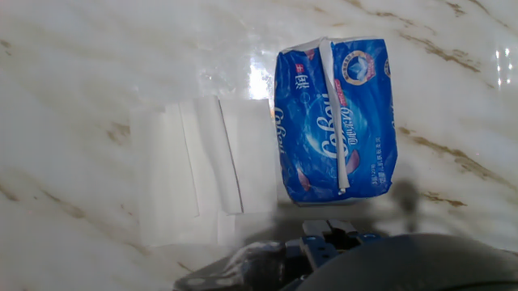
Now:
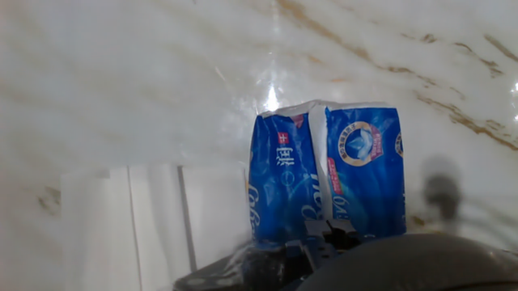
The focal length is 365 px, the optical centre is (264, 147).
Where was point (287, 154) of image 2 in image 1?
[304, 80]
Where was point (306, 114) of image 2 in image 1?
[316, 48]
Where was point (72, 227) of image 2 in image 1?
[138, 152]
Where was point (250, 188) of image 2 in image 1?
[276, 111]
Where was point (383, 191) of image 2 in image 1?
[376, 103]
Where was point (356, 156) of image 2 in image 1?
[356, 77]
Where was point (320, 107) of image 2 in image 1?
[327, 42]
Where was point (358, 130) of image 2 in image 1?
[356, 57]
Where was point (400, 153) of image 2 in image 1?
[388, 75]
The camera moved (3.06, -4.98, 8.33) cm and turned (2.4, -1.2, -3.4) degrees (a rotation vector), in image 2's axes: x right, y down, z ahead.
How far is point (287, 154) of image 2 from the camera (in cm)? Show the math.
In image 1: (304, 80)
Lens distortion: small
Corrected for the turn = (304, 80) rotated by (-2.4, 1.2, 3.4) degrees = (315, 98)
Parallax in y = 98 - 154 = -56 px
Pixels from centre = 98 - 147 = -49 px
Depth = (focal length * move down - pixels from centre * move ahead) / parallax = (365 * (-4.98) - (-49) * 8.33) / (-56) = (-1817.7 - (-408.17)) / (-56) = -1409.53 / (-56) = 25.2 cm
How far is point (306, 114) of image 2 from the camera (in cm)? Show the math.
In image 1: (316, 48)
Lens distortion: small
Corrected for the turn = (316, 48) rotated by (-2.4, 1.2, 3.4) degrees = (329, 67)
Parallax in y = 67 - 114 = -47 px
Pixels from centre = 67 - 147 = -80 px
Depth = (focal length * move down - pixels from centre * move ahead) / parallax = (365 * (-4.98) - (-80) * 8.33) / (-47) = (-1817.7 - (-666.4)) / (-47) = -1151.3 / (-47) = 24.5 cm
